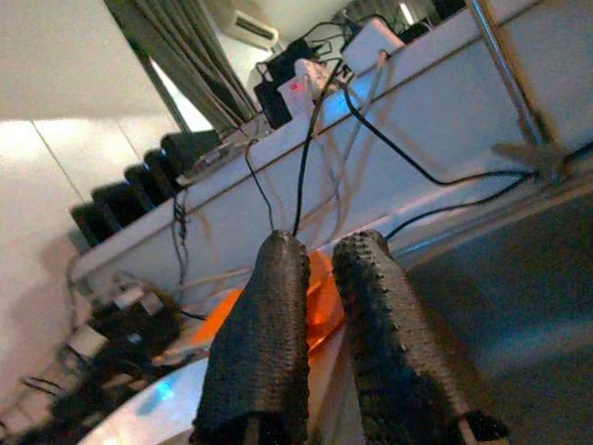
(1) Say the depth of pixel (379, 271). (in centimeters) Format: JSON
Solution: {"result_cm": 8.2}
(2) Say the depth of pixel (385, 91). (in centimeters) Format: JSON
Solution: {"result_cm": 49.6}
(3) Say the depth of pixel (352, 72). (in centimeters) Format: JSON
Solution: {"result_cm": 49.3}
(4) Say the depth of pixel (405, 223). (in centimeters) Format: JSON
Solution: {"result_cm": 55.0}
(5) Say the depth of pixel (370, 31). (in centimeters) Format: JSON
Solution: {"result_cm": 46.5}
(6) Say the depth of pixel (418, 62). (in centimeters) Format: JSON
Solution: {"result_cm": 47.2}
